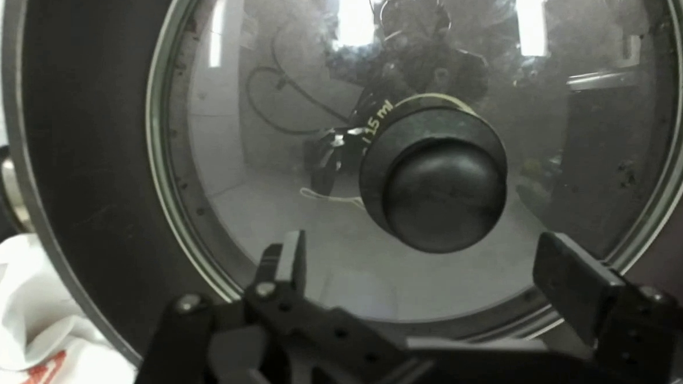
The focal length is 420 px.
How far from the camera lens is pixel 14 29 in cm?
14.1

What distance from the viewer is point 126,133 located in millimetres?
193

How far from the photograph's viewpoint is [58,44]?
0.509ft

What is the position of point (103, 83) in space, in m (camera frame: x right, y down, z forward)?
(-0.099, -0.045, 0.178)

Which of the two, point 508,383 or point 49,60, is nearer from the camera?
point 508,383

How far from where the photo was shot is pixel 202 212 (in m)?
0.220

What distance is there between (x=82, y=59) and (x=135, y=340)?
118mm

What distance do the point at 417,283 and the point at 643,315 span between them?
0.140 meters

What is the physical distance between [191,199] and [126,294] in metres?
0.055

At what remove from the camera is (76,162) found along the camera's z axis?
0.175 metres

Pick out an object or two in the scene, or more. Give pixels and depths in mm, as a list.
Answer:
- frying pan (96, 163): 183 mm

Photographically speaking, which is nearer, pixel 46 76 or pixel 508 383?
pixel 508 383

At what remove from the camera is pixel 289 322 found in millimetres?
100

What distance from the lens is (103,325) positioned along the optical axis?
176mm

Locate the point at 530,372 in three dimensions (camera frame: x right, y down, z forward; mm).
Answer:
(40, 38, 90)

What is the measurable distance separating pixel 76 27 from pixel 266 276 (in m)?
0.120

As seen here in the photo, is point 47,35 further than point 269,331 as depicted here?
Yes

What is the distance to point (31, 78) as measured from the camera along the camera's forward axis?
151mm
